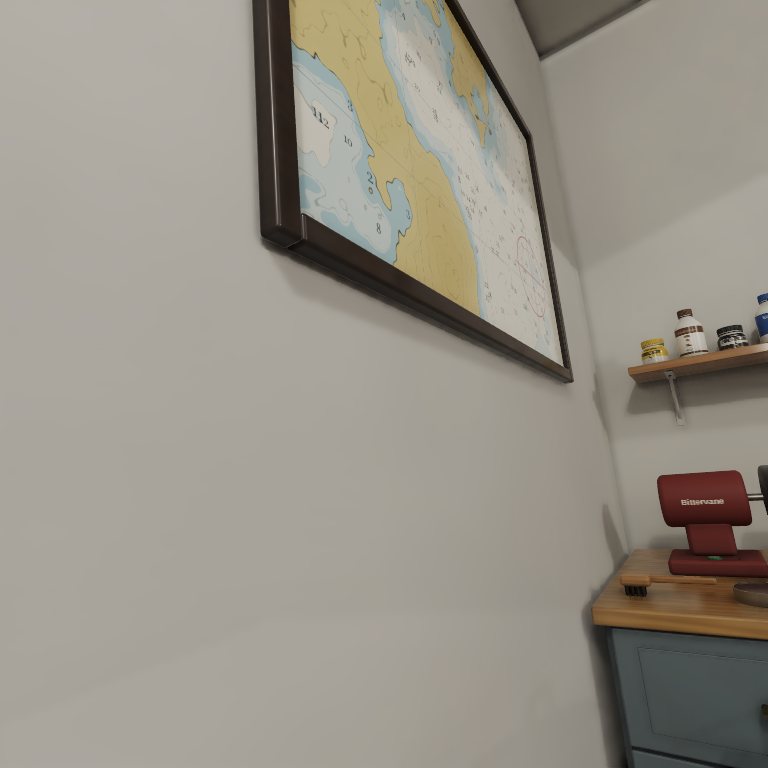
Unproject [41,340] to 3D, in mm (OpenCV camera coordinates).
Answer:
(-147, -19, 202)

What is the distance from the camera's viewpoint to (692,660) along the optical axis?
706 millimetres

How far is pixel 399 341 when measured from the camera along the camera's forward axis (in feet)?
1.499

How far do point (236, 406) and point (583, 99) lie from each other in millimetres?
1691

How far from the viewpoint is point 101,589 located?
0.203 m

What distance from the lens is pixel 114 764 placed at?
195 millimetres

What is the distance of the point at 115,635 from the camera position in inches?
8.06

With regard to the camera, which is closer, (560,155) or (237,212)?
(237,212)

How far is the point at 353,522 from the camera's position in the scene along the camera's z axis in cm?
35.0

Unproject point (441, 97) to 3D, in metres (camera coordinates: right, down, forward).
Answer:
(0.081, -0.406, 0.666)

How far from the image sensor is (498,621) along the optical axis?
1.724 ft

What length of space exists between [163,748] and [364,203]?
0.406 metres

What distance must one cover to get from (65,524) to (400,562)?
0.259 metres

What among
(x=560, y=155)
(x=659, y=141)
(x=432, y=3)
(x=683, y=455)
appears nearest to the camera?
(x=432, y=3)

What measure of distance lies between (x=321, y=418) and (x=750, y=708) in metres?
0.779

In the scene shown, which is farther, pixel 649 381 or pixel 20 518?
pixel 649 381

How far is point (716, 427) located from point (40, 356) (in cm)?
142.1

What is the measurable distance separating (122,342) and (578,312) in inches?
51.08

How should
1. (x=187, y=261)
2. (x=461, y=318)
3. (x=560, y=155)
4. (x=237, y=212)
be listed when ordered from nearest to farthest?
(x=187, y=261) → (x=237, y=212) → (x=461, y=318) → (x=560, y=155)

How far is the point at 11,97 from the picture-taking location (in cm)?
21.0

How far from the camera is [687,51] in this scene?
134.7 cm

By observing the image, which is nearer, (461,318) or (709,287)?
(461,318)

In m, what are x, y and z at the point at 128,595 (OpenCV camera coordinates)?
(-0.115, 0.095, 0.212)
